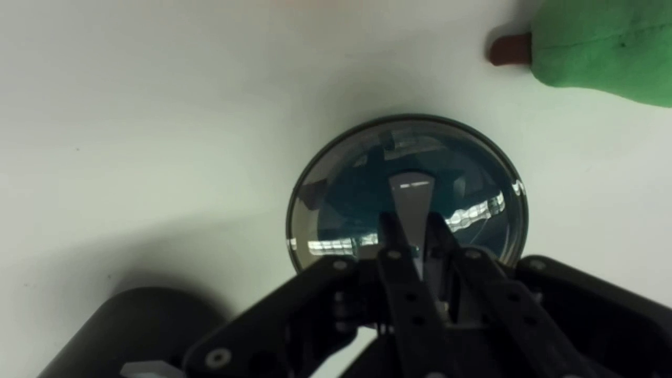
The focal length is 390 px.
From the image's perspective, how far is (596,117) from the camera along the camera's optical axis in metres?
0.218

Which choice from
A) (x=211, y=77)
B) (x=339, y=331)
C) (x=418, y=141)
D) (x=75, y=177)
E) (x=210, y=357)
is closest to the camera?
(x=210, y=357)

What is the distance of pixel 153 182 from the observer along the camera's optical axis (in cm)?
23.6

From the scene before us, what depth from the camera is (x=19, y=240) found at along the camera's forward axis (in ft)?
0.833

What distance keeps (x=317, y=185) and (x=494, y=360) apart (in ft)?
0.380

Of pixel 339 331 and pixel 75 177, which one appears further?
pixel 75 177

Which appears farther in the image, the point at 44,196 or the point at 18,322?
the point at 18,322

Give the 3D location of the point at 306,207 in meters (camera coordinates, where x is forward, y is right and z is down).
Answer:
(0.188, -0.015, 0.008)

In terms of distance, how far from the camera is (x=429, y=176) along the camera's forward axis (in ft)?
0.577

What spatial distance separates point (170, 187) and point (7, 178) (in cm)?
9.7

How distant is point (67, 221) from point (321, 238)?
17.5 centimetres

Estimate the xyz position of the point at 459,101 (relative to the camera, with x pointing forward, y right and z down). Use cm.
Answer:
(21.3, 6.7, -4.9)

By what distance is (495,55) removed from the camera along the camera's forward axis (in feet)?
0.636

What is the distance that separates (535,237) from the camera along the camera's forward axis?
0.255 meters

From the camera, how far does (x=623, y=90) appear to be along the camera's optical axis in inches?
6.82

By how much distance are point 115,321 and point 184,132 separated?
119 mm

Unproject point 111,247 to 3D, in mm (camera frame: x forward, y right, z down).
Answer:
(257, -151, 38)

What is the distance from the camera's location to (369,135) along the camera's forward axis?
178 millimetres

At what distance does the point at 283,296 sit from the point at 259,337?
1.6 centimetres

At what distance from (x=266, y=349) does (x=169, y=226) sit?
18.8 cm

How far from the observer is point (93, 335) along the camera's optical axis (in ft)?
0.719

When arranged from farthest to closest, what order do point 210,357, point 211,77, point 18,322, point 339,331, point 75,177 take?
point 18,322
point 75,177
point 211,77
point 339,331
point 210,357

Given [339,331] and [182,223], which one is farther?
[182,223]
